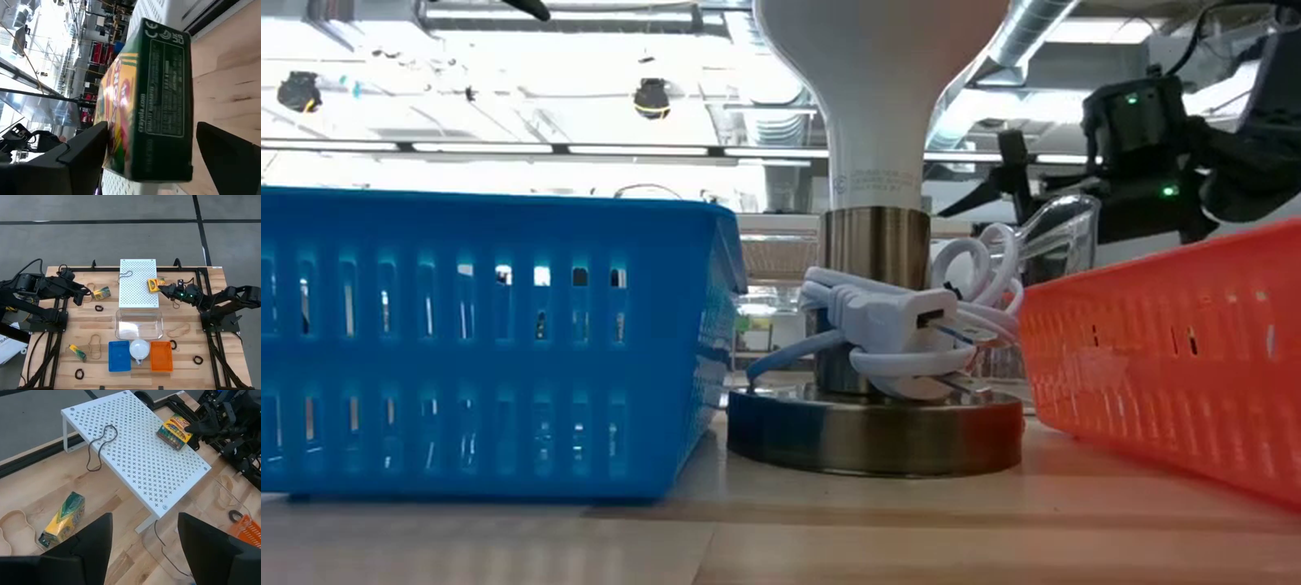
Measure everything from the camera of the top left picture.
Work out how far the gripper fingertips are from the crayon box at [149, 103]. (in cm)
Answer:
3.3
